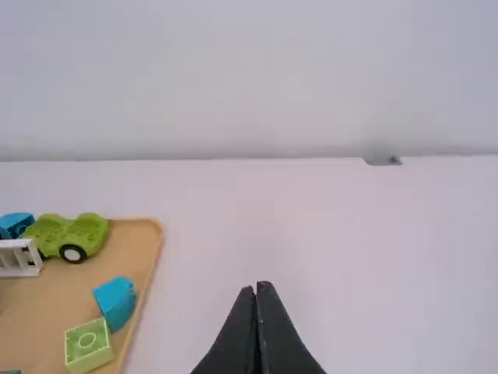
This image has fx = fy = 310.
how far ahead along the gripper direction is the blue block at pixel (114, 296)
Approx. 13.4 cm.
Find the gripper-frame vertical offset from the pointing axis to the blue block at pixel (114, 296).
Go 13.5 cm down.
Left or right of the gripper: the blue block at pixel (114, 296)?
Easy: left.
